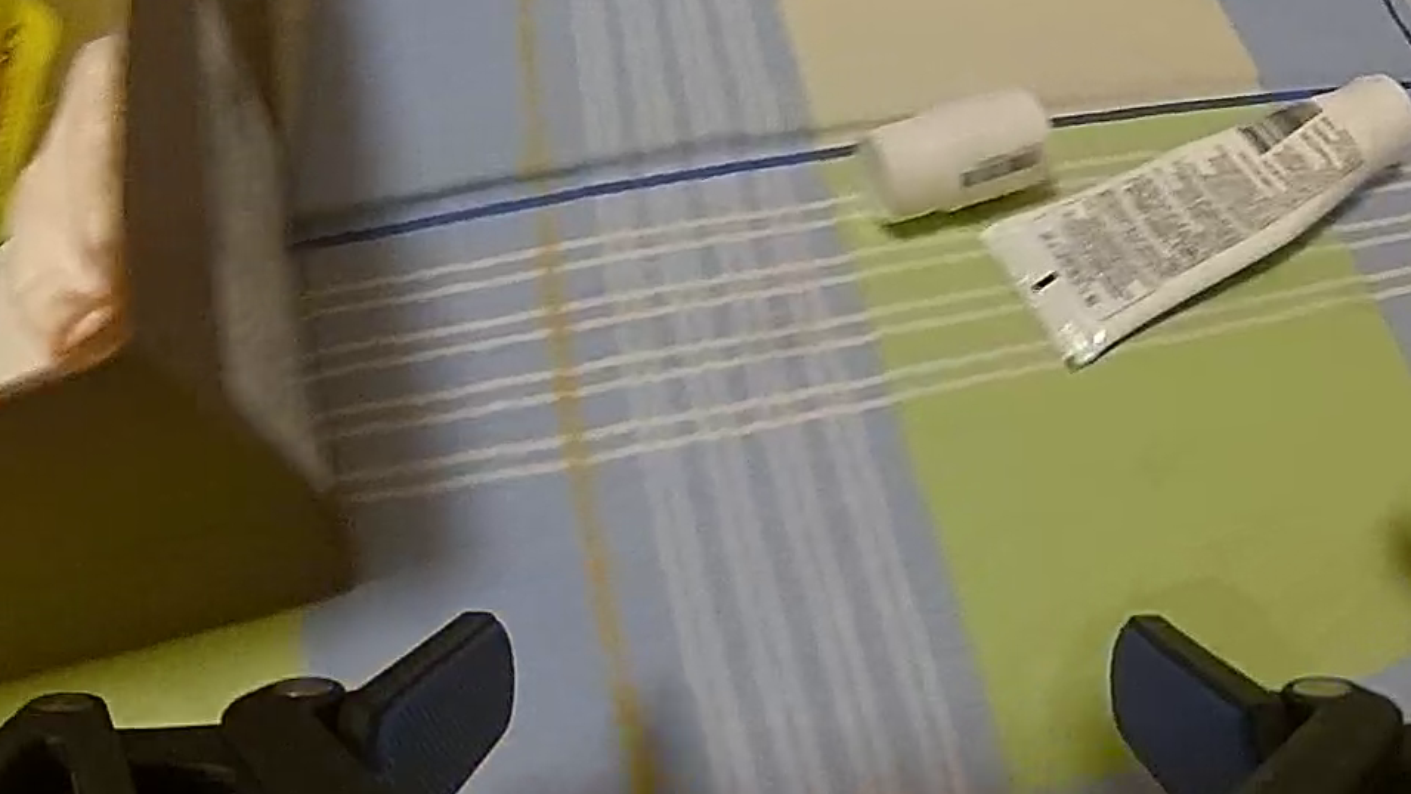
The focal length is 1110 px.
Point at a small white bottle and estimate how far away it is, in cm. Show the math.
Location: (959, 155)
Edge pixels: (864, 181), (1050, 130)
Apparent size = √((1050 - 864)² + (181 - 130)²) = 193 px
Physical size ≈ 4.8 cm
Depth = focal length × physical size / apparent size = 1110 × 4.8 / 193 = 27.6 cm
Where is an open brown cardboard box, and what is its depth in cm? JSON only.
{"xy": [207, 163], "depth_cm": 16.7}
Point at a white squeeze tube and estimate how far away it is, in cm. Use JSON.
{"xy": [1198, 215], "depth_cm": 27.8}
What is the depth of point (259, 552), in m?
0.184
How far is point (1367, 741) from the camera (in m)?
0.082
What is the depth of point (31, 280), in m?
0.225
